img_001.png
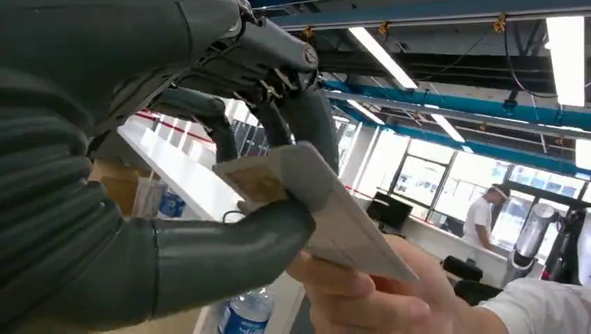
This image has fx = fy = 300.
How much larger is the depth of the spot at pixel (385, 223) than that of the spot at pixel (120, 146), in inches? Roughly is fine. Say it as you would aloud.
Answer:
sixty-three inches
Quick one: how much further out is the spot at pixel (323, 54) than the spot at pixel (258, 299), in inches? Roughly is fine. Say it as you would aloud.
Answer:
one hundred thirty-three inches
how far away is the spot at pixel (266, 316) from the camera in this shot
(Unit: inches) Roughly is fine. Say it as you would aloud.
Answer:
sixteen inches
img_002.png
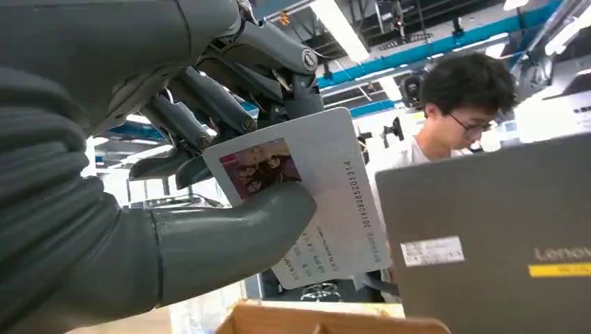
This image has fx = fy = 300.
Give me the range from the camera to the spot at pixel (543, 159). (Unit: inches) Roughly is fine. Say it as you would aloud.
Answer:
eleven inches
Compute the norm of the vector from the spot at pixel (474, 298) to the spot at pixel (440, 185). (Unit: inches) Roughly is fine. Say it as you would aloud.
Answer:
five inches
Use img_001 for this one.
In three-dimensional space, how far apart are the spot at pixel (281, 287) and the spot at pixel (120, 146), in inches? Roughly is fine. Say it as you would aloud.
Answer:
thirty-six inches
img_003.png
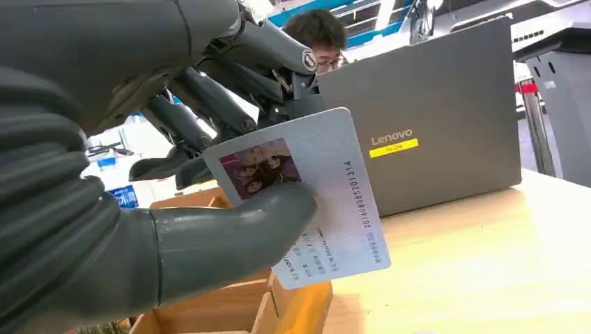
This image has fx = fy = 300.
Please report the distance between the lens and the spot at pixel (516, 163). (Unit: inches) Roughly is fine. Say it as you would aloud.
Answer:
seventeen inches
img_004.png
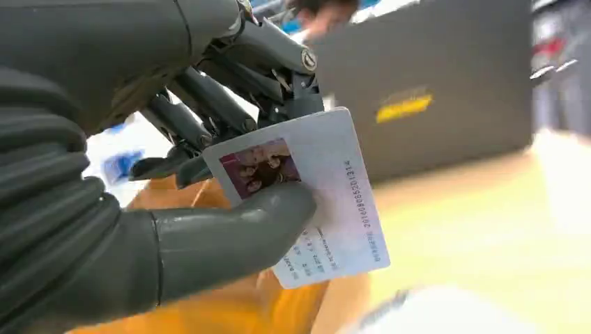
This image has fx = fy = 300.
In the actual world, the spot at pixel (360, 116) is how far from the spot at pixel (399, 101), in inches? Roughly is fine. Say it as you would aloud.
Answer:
two inches
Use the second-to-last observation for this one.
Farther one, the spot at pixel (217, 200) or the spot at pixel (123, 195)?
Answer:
the spot at pixel (123, 195)
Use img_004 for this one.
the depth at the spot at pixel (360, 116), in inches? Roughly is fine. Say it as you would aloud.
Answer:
seventeen inches
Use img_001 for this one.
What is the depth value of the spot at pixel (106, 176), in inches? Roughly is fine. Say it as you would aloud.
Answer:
thirty-four inches
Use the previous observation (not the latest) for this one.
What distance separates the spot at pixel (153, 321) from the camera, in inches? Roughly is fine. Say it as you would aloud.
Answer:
eight inches
